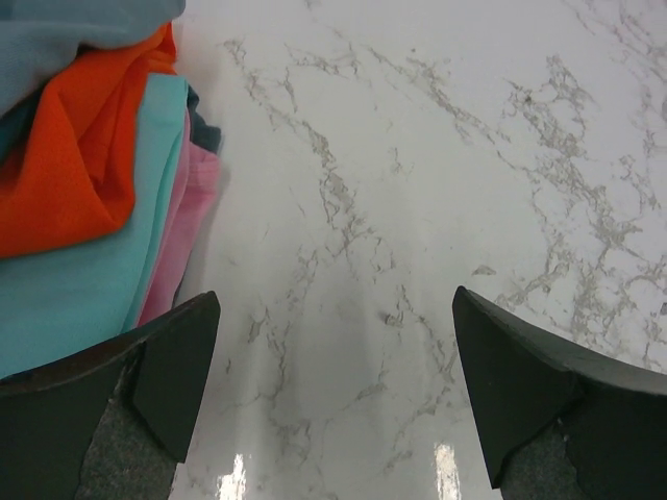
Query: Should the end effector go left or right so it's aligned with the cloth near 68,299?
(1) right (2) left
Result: 2
